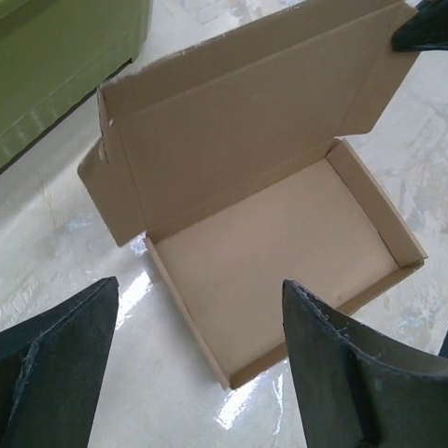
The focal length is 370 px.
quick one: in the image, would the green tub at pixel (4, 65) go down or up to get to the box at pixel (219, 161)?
down

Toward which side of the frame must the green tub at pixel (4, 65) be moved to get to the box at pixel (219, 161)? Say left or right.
right

